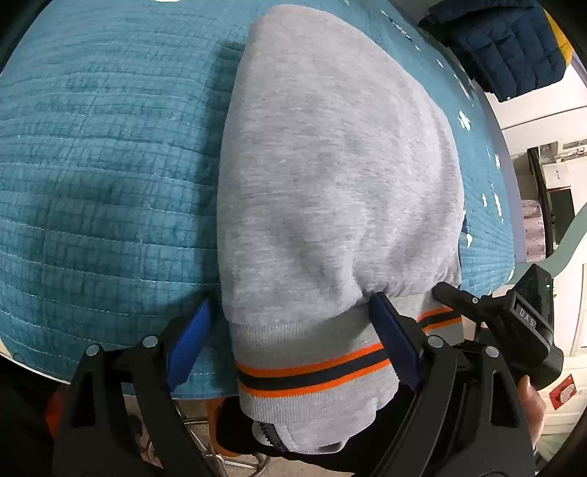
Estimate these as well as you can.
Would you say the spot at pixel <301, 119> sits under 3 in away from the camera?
no
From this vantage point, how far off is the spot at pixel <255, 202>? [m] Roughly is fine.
Measured from the camera, the spot at pixel <255, 202> is 0.10 m away.
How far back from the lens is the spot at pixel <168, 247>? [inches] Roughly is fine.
Seen from the camera, the spot at pixel <168, 247> lies at a depth of 4 in.
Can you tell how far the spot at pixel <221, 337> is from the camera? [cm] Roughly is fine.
The spot at pixel <221, 337> appears at a camera distance of 12 cm.
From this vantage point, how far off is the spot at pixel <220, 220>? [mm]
The z-distance from the camera to the spot at pixel <220, 220> is 108 mm.
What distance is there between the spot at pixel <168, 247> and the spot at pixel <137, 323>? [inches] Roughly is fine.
The spot at pixel <137, 323> lies at a distance from the spot at pixel <168, 247> of about 2 in.
